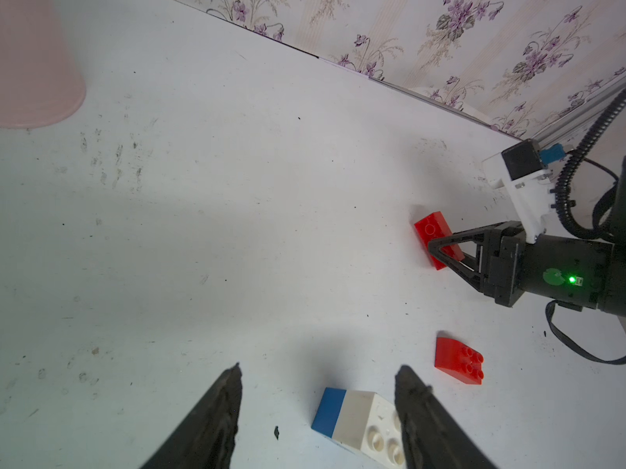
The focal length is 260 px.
(1) In this image, how far are the gripper's fingertips from the pink cup? In cm, please.
Solution: approx 28.2cm
